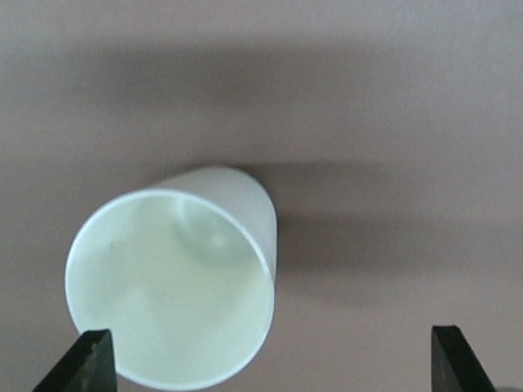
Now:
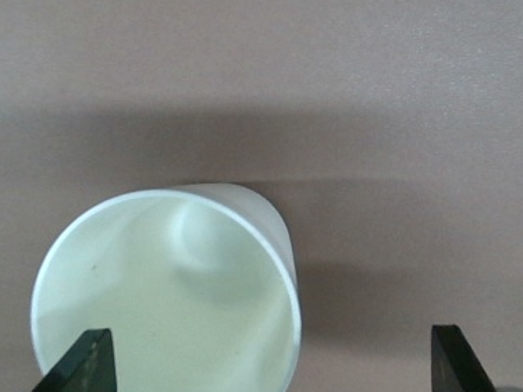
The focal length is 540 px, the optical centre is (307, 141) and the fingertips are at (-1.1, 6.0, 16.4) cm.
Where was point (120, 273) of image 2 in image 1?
[132, 246]
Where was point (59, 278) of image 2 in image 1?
[83, 258]
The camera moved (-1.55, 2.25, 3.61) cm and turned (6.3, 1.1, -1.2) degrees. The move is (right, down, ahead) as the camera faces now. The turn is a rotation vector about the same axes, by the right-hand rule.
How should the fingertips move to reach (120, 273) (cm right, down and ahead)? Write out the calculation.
Match in image 1: (132, 246)
Lens distortion: small
With the camera's turn undone = (132, 246) rotated by (-6.3, -1.1, 1.2) degrees = (113, 306)
Shift in y = 306 - 273 = 33 px
Pixels from centre = 306 - 141 = 165 px
Depth = (focal length * move down - pixels from centre * move ahead) / shift = (540 * 2.25 - 165 * 3.61) / 33 = (1215 - 595.65) / 33 = 619.35 / 33 = 18.8 cm
Right of the camera = (x - centre x) * depth / focal length = (120 - 307) * 18.8 / 540 = -6.5 cm
Down from the camera = (y - centre y) * depth / focal length = (273 - 141) * 18.8 / 540 = 4.6 cm
From the fingertips = (right, down, depth) - fingertips = (-6.5, 4.6, 18.8) - (-1.1, 6.0, 16.4) = (-5.4, -1.4, 2.4) cm
Between the fingers? no
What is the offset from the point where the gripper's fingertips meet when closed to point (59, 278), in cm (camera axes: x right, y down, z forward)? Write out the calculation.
Match in image 1: (83, 258)
Lens distortion: small
With the camera's turn undone = (83, 258) rotated by (-6.3, -1.1, 1.2) degrees = (61, 318)
Shift in y = 318 - 278 = 40 px
Pixels from centre = 318 - 141 = 177 px
Depth = (focal length * move down - pixels from centre * move ahead) / shift = (540 * 2.25 - 177 * 3.61) / 40 = (1215 - 638.97) / 40 = 576.03 / 40 = 14.4 cm
Right of the camera = (x - centre x) * depth / focal length = (59 - 307) * 14.4 / 540 = -6.6 cm
Down from the camera = (y - centre y) * depth / focal length = (278 - 141) * 14.4 / 540 = 3.7 cm
From the fingertips = (right, down, depth) - fingertips = (-6.6, 3.7, 14.4) - (-1.1, 6.0, 16.4) = (-5.5, -2.3, -2.0) cm
Between the fingers? no
